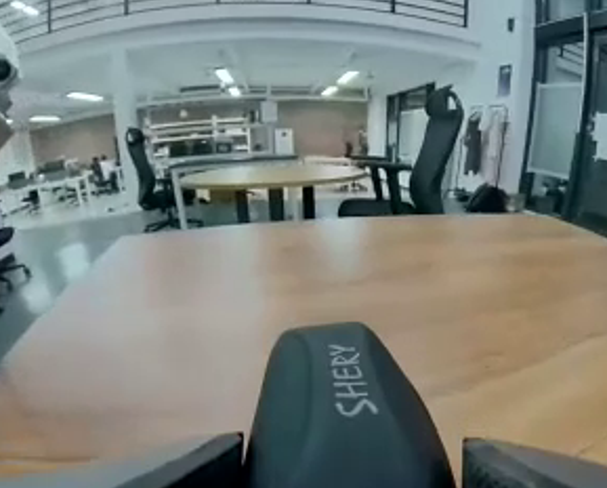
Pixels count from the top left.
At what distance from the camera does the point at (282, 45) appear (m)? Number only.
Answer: 4.25
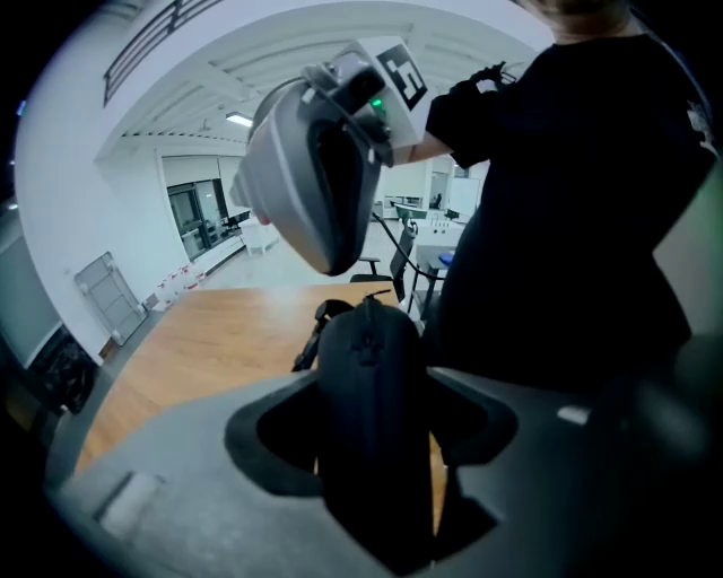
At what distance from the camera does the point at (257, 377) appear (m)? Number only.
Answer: 0.31
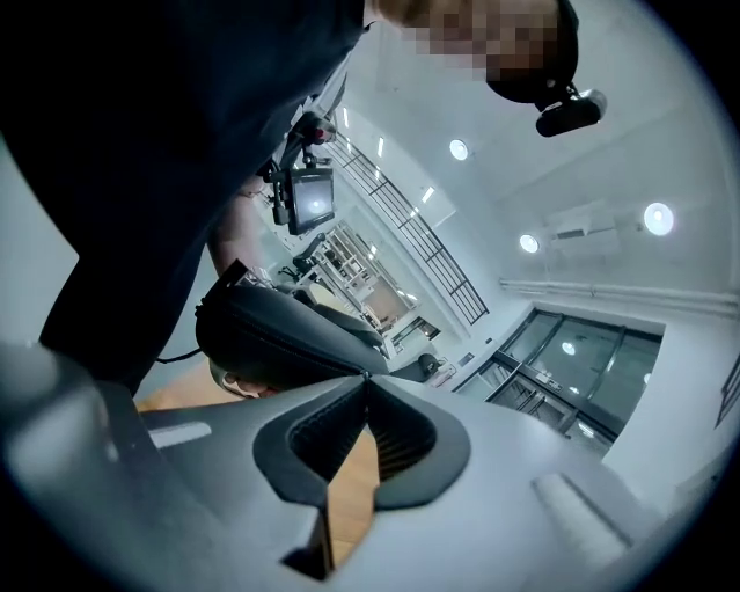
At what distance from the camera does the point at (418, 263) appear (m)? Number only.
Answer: 4.55
